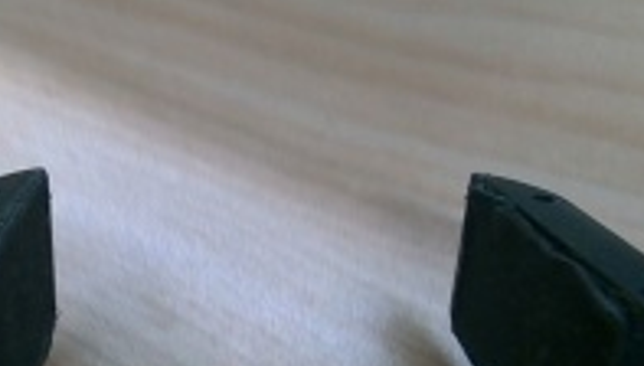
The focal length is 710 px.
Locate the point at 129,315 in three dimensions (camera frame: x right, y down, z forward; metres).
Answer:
(-0.031, 0.021, 0.110)

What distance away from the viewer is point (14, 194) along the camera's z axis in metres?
0.082

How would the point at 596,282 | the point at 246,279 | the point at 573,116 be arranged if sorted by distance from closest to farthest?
1. the point at 596,282
2. the point at 246,279
3. the point at 573,116

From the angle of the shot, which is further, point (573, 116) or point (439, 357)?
point (573, 116)

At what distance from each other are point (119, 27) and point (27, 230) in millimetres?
72

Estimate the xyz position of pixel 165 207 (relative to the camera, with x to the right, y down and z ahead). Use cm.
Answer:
(-2.7, 0.4, 12.1)

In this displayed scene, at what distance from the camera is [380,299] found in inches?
4.67

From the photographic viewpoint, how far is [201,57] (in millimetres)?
141

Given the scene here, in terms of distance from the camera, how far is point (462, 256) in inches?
3.93

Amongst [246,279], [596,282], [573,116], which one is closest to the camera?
[596,282]

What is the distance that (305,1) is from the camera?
15.4 centimetres

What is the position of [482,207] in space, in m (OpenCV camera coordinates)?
(0.020, 0.003, 0.095)

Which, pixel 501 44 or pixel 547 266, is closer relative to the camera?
pixel 547 266

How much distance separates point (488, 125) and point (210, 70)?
0.178ft

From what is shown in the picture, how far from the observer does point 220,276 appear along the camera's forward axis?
0.380 ft

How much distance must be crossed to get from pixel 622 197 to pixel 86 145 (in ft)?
0.319

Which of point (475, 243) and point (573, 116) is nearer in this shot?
point (475, 243)

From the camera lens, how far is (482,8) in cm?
16.0

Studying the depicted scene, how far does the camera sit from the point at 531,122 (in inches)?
5.69

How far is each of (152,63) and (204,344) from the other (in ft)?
0.194

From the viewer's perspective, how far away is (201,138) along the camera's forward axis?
13.1cm

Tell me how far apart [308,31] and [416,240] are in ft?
0.167
